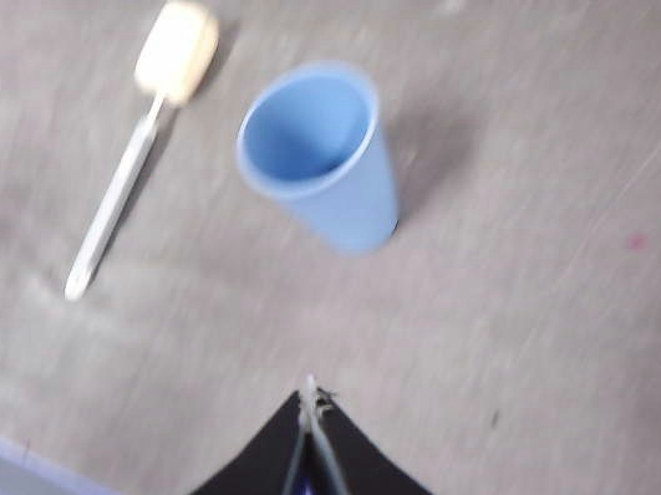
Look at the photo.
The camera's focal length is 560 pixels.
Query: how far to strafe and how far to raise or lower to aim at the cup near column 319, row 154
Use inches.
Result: Right: 0.3 inches / up: 1.0 inches
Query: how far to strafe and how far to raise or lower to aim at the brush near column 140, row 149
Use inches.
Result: Left: 5.9 inches / up: 0.5 inches
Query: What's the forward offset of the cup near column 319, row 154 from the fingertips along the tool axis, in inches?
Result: ~10.8 inches
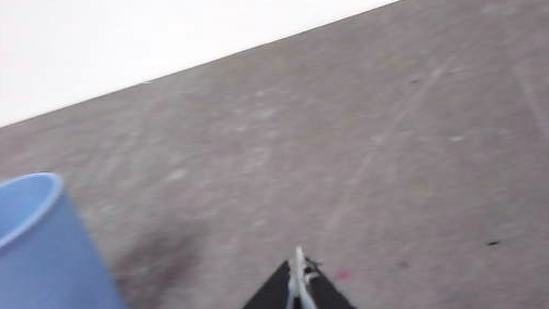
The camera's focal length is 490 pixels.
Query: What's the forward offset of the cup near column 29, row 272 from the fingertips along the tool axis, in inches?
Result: ~4.0 inches
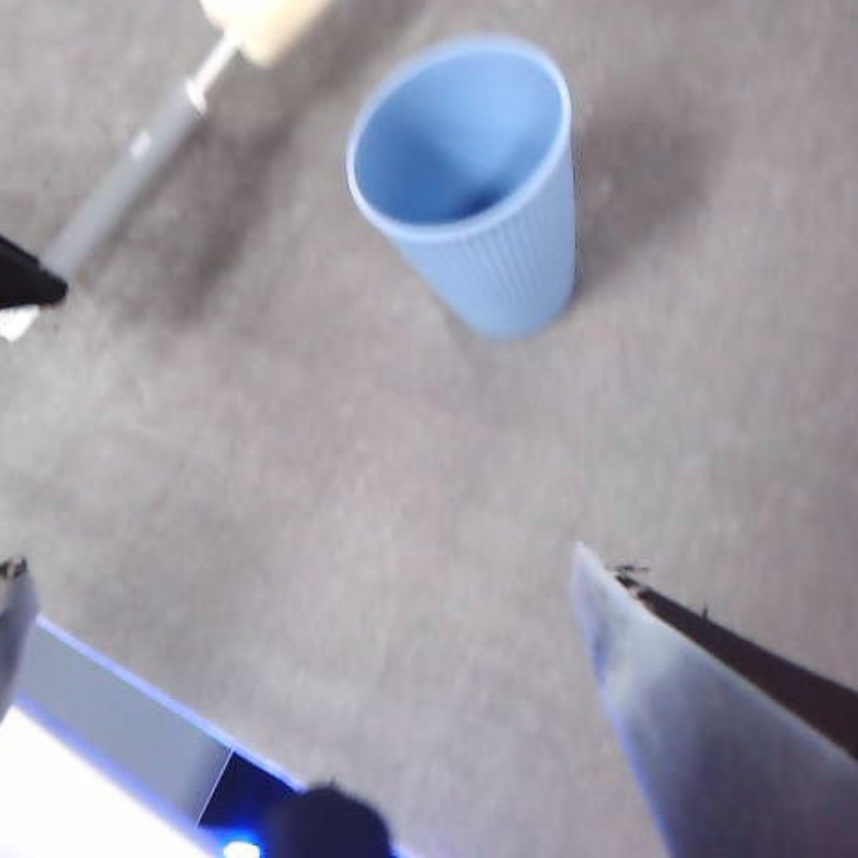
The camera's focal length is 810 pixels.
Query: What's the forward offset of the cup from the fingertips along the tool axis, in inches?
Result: ~10.5 inches
